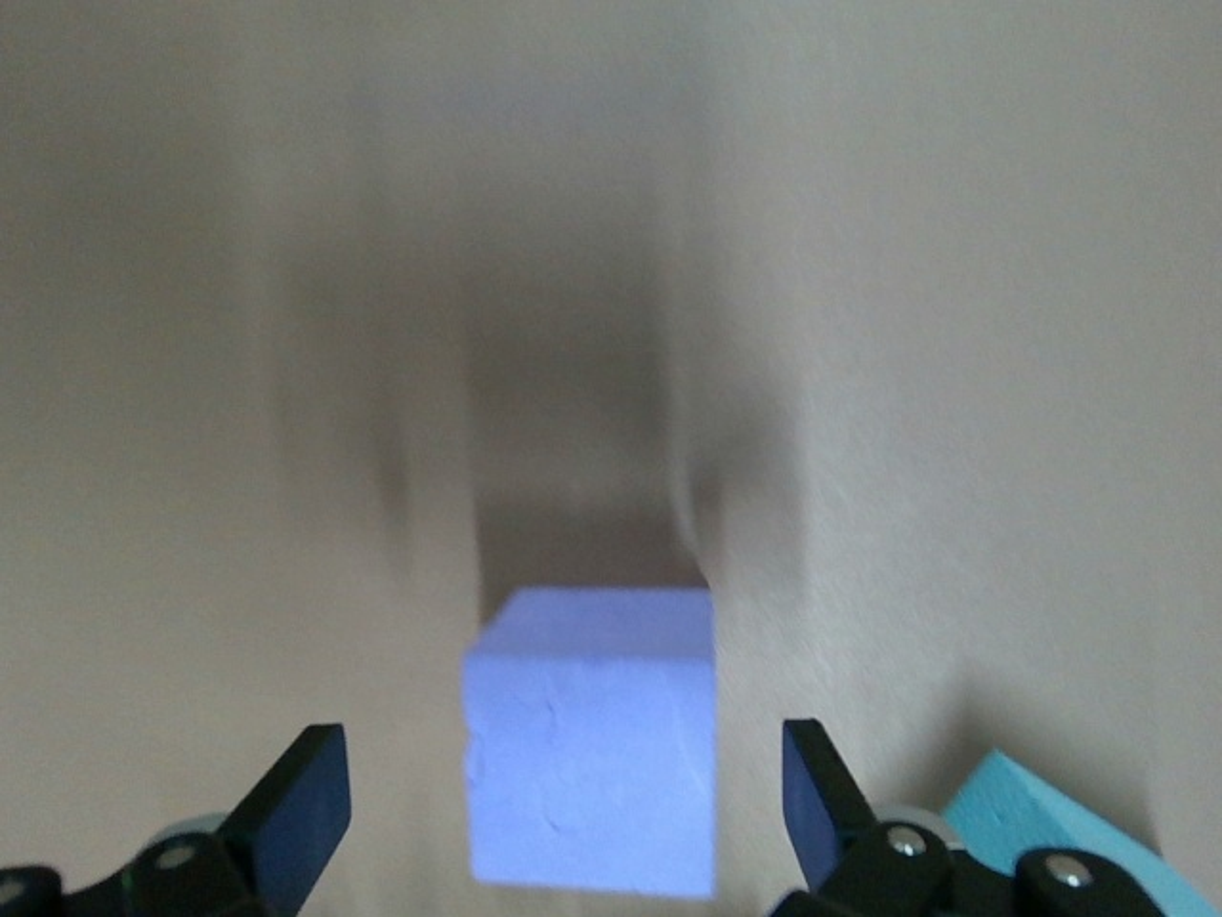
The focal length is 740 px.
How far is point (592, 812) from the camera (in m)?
0.166
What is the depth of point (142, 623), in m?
0.242
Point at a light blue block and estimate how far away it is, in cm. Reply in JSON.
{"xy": [587, 682], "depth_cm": 16.4}
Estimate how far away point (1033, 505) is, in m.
0.211
